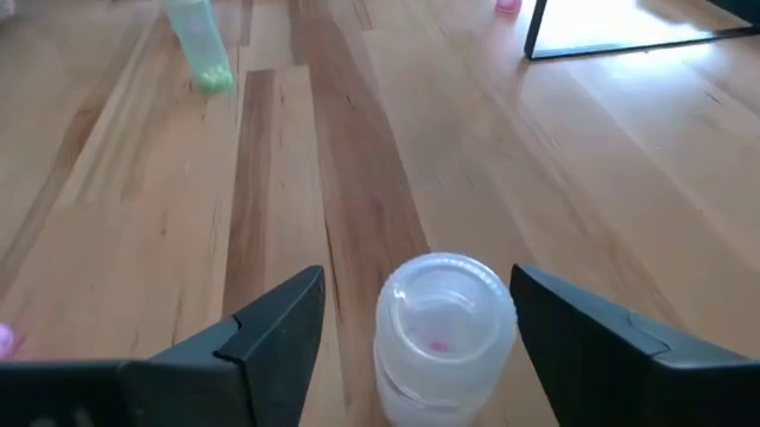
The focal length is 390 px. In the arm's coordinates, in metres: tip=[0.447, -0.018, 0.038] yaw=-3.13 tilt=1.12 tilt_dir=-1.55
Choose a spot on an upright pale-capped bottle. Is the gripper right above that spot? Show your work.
Upright pale-capped bottle: at (445, 320)
Going straight down, the gripper lands at: (426, 280)
Gap right in the image ~ 0.003 m
Gap up in the image ~ -0.017 m
Image right, in the arm's axes = (cos(yaw), sin(yaw)) = (cos(-3.13), sin(-3.13)) = (-1.000, -0.012)
Image up, in the arm's axes = (-sin(yaw), cos(yaw)) = (0.012, -1.000)
Move = gap right * image right + gap up * image up = 0.003 * (-1.000, -0.012) + (-0.017) * (0.012, -1.000) = (-0.003, 0.017) m
Goal = tip + move = (0.447, -0.018) + (-0.003, 0.017) = (0.444, -0.001) m
Length of the move = sqrt((-0.003)**2 + 0.017**2) = 0.017 m
Lined up (within 0.02 m)? 0.017 < 0.02, so yes
